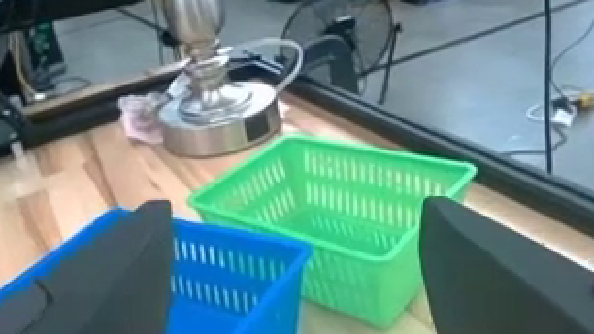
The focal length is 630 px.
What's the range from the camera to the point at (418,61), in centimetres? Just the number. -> 306.5
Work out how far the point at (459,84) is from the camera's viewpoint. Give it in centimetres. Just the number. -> 271.5
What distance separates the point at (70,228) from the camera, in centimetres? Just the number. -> 51.3
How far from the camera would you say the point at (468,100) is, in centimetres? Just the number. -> 254.9
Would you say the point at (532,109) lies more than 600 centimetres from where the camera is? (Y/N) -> N
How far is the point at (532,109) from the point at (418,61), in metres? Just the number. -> 0.809
